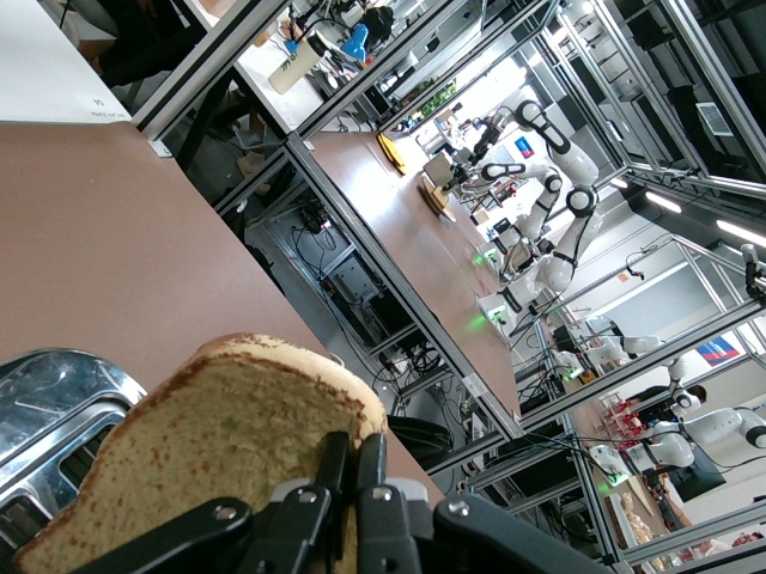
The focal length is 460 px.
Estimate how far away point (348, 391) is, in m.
0.155
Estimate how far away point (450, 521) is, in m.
0.105
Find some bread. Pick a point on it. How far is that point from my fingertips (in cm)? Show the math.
Where the fingertips would meet: at (355, 457), depth ≈ 16.4 cm
Bread: at (204, 449), depth ≈ 15.4 cm
Ahead = object depth - fingertip depth = 15.4 - 16.4 = -1.0 cm
Right of the fingertips ≈ -5.0 cm
Down from the fingertips ≈ -0.6 cm
Straight-line distance = sqrt(ahead^2 + right^2 + down^2) = sqrt((-1.0)^2 + (-5.0)^2 + (-0.6)^2) = 5.1 cm
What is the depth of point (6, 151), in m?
0.504
